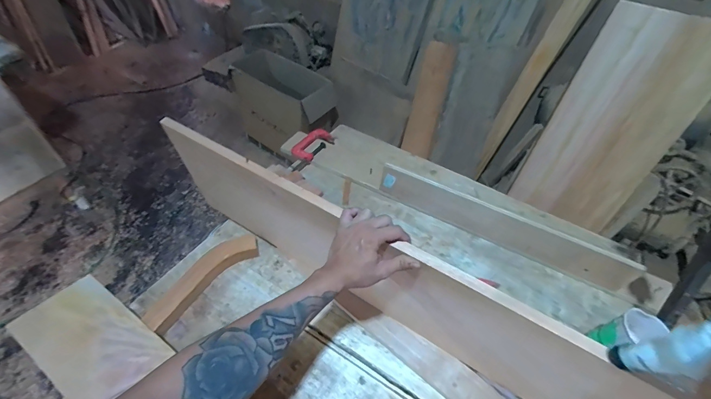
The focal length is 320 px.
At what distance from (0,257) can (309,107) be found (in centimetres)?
176.9

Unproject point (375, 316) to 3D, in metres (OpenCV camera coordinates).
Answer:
(0.046, 0.272, 0.740)

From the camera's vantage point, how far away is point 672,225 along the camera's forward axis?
1619 mm

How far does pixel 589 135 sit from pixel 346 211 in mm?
1463

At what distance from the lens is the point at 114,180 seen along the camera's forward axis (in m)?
2.053

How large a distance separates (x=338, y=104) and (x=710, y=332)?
6.102ft

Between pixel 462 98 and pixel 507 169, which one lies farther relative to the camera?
pixel 507 169

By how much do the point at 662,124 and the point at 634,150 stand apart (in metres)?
0.134

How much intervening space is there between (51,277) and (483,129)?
7.745ft

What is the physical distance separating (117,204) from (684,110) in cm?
284.5

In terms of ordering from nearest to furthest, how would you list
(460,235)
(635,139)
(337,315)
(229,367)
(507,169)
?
(229,367) < (337,315) < (460,235) < (635,139) < (507,169)

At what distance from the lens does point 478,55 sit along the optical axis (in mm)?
1508

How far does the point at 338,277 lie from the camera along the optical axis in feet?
1.578

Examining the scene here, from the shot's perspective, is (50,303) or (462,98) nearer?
(50,303)

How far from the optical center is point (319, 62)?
2180mm

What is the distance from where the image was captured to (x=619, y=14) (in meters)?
1.254

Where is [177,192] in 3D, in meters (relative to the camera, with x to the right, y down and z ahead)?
(-1.068, -0.041, 1.914)

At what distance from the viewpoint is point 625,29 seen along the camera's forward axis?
126.6 cm

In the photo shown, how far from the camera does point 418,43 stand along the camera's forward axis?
5.582 feet

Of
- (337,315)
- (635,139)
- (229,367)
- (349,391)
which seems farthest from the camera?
(635,139)

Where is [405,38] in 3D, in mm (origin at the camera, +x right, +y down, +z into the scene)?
(271, -871, 1720)

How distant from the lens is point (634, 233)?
176.9 centimetres

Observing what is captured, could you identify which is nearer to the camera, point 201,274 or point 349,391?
point 349,391
